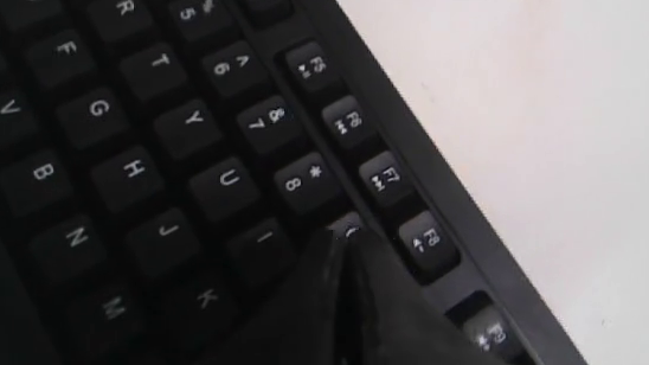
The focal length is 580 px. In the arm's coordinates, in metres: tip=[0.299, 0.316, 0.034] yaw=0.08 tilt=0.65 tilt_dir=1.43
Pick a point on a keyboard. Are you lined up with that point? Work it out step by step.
Keyboard: at (177, 109)
Spot straight below the gripper: (321, 303)
Offset right in the picture: about -0.039 m
Offset up in the picture: about 0.048 m
Picture right, in the arm's axes = (cos(yaw), sin(yaw)) = (cos(0.08), sin(0.08)) = (0.997, 0.080)
Picture up, in the arm's axes = (-sin(yaw), cos(yaw)) = (-0.080, 0.997)
Move = offset right * picture right + offset up * picture up = -0.039 * (0.997, 0.080) + 0.048 * (-0.080, 0.997) = (-0.043, 0.045) m
Target = tip + move = (0.299, 0.316) + (-0.043, 0.045) = (0.256, 0.361) m
Length of the move = sqrt((-0.043)^2 + 0.045^2) = 0.062 m
Lined up (within 0.02 m)? 0.062 >= 0.02, so no
